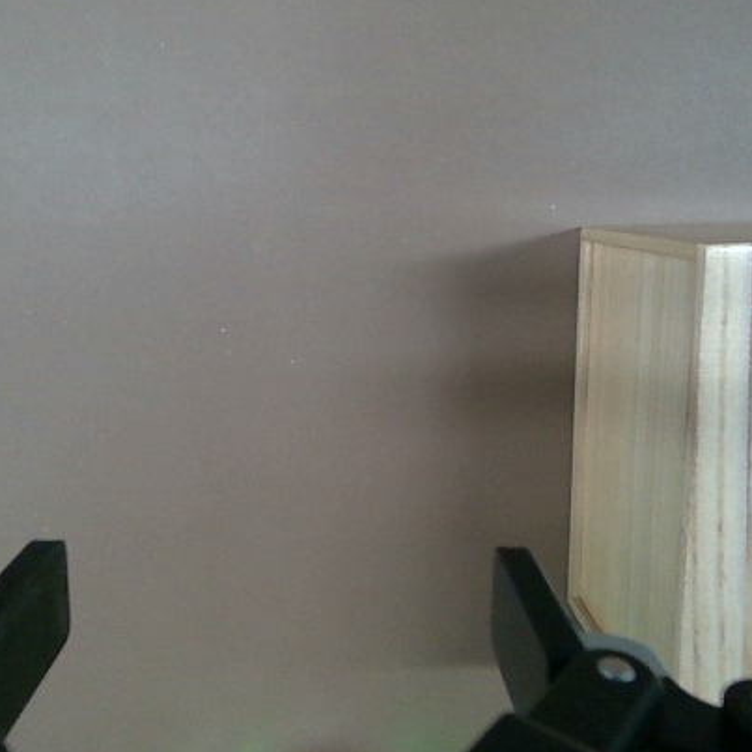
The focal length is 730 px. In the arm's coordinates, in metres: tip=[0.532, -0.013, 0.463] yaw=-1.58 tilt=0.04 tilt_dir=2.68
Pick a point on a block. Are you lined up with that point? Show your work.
Block: at (745, 504)
Going straight down, the gripper lands at: (324, 322)
Gap right in the image ≈ 0.254 m
Gap up in the image ≈ -0.087 m
Image right, in the arm's axes = (cos(yaw), sin(yaw)) = (cos(-1.58), sin(-1.58)) = (-0.009, -1.000)
Image up, in the arm's axes = (-sin(yaw), cos(yaw)) = (1.000, -0.009)
Move = gap right × image right + gap up × image up = 0.254 × (-0.009, -1.000) + (-0.087) × (1.000, -0.009) = (-0.089, -0.253) m
New position = tip + move = (0.532, -0.013) + (-0.089, -0.253) = (0.443, -0.266) m
Length of the move = √((-0.089)² + (-0.253)²) = 0.268 m
Lined up (within 0.02 m)? 0.268 ≥ 0.02, so no
